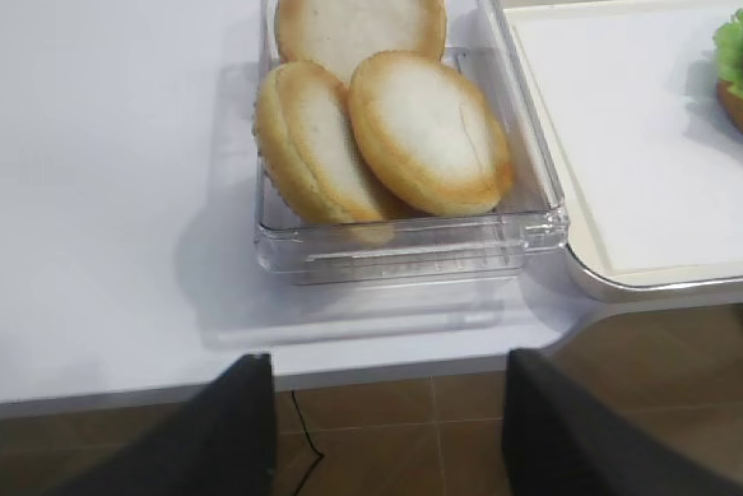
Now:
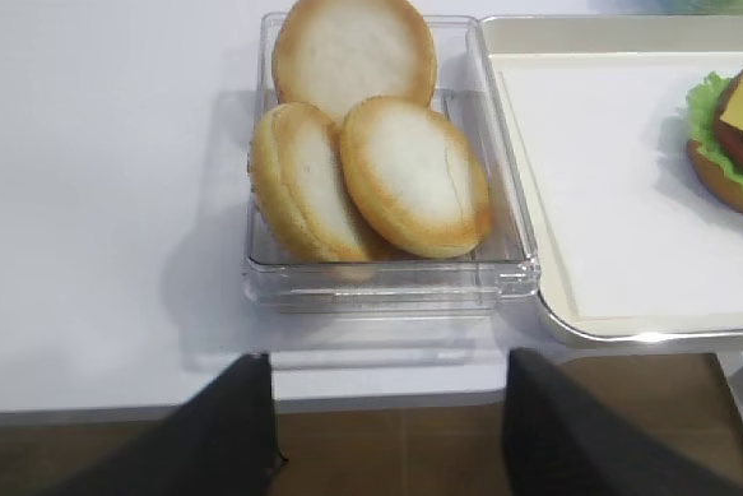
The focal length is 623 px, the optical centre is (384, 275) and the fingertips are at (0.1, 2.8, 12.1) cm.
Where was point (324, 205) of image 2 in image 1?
[335, 166]
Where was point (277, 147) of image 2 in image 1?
[281, 105]
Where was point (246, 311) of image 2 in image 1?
[263, 286]
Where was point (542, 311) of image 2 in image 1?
[572, 264]
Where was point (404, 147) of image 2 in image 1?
[416, 102]
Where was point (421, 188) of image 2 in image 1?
[436, 144]
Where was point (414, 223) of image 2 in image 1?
[431, 181]
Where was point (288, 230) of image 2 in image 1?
[298, 191]
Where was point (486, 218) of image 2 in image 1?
[507, 174]
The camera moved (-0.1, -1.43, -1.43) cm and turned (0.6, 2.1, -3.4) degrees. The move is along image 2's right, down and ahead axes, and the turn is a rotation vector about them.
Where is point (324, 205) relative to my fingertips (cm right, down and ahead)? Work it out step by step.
Same point in image 1: (335, 166)
Lens distortion: small
With the camera's turn undone = (335, 166) rotated by (-0.6, -2.1, 3.4) degrees = (318, 169)
Disparity in y = 169 - 205 = -36 px
Pixels from centre = 169 - 275 = -106 px
Depth = (focal length * move down - pixels from centre * move ahead) / disparity = (623 * (-1.43) - (-106) * (-1.43)) / (-36) = (-890.89 - 151.58) / (-36) = -1042.47 / (-36) = 29.0 cm
Right of the camera = (x - centre x) * depth / focal length = (324 - 384) * 29.0 / 623 = -2.8 cm
Down from the camera = (y - centre y) * depth / focal length = (205 - 275) * 29.0 / 623 = -3.3 cm
Offset = (right, down, depth) - fingertips = (-2.8, -3.3, 29.0) - (0.1, 2.8, 12.1) = (-2.9, -6.1, 16.9) cm
If I closed now, would that point be between the fingertips? no
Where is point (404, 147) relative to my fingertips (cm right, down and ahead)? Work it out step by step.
Same point in image 1: (416, 102)
Lens distortion: small
With the camera's turn undone = (416, 102) rotated by (-0.6, -2.1, 3.4) degrees = (403, 111)
Disparity in y = 111 - 147 = -36 px
Pixels from centre = 111 - 275 = -164 px
Depth = (focal length * move down - pixels from centre * move ahead) / disparity = (623 * (-1.43) - (-164) * (-1.43)) / (-36) = (-890.89 - 234.52) / (-36) = -1125.41 / (-36) = 31.3 cm
Right of the camera = (x - centre x) * depth / focal length = (404 - 384) * 31.3 / 623 = 1.0 cm
Down from the camera = (y - centre y) * depth / focal length = (147 - 275) * 31.3 / 623 = -6.4 cm
Offset = (right, down, depth) - fingertips = (1.0, -6.4, 31.3) - (0.1, 2.8, 12.1) = (0.9, -9.2, 19.2) cm
If I closed now, would that point be between the fingertips? no
